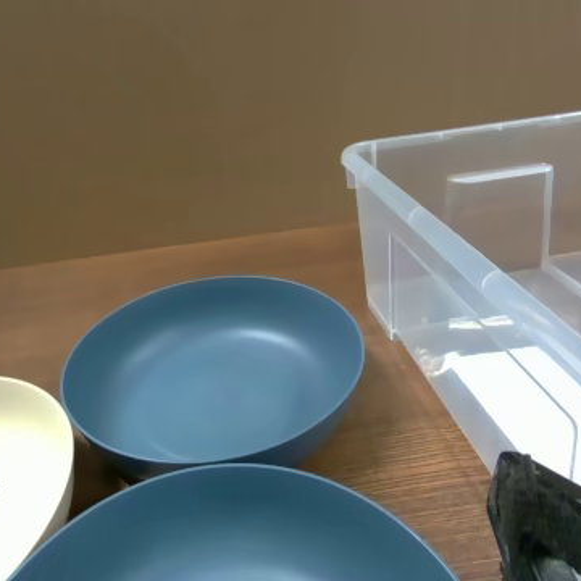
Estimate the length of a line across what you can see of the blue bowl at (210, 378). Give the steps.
Actual span ≈ 19.8 cm
Opposite edges: (61, 389), (363, 360)
Span in the image = √((363 - 61)² + (389 - 360)²) = 303 px
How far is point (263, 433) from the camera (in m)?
0.345
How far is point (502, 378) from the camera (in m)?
0.264
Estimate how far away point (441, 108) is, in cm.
56.0
